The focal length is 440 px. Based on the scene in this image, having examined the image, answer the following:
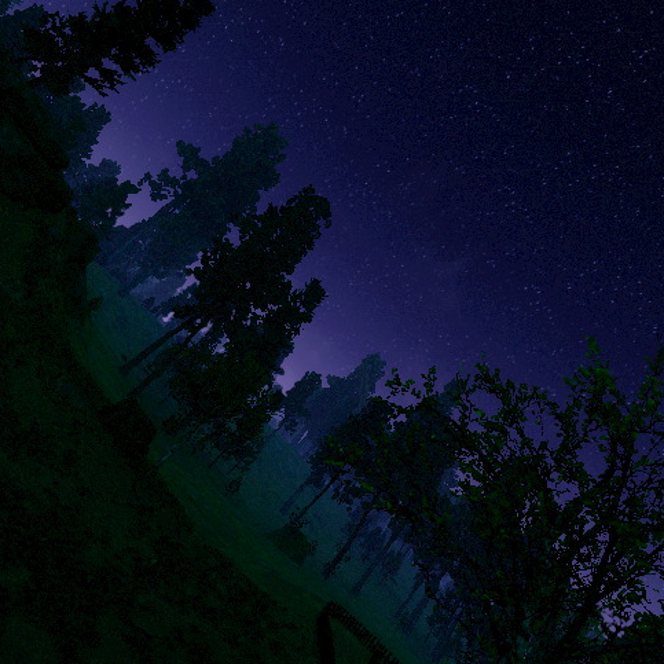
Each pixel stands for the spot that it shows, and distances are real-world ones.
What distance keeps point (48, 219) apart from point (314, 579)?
189 feet

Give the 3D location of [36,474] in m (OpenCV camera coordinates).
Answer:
(-11.60, 5.58, 18.05)

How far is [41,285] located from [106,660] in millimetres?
24386

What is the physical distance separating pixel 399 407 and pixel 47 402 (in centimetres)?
1758

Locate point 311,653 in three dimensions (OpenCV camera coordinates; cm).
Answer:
(-130, 2154, 3044)

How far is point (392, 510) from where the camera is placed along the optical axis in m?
13.7

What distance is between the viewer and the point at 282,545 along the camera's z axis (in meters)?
65.0

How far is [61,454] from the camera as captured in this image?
69.6ft

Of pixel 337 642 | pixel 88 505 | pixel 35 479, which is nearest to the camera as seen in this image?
pixel 35 479

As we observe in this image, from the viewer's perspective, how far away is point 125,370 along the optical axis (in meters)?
64.8

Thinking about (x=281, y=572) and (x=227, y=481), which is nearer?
(x=281, y=572)

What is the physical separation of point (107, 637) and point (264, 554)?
3961 cm

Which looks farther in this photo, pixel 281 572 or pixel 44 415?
pixel 281 572

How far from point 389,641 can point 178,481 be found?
155 feet

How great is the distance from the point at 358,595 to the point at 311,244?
2500 inches

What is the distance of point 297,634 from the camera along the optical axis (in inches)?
1232

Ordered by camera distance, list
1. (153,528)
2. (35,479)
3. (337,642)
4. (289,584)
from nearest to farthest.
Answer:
1. (35,479)
2. (153,528)
3. (337,642)
4. (289,584)

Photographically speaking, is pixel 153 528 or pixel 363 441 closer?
pixel 153 528

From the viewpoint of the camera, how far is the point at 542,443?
1370 centimetres

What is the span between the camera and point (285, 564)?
5755 centimetres

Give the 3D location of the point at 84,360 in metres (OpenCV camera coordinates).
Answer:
(-19.64, 2.20, 36.03)

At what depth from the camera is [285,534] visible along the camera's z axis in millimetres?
67826

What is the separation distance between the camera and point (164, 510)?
27.3m
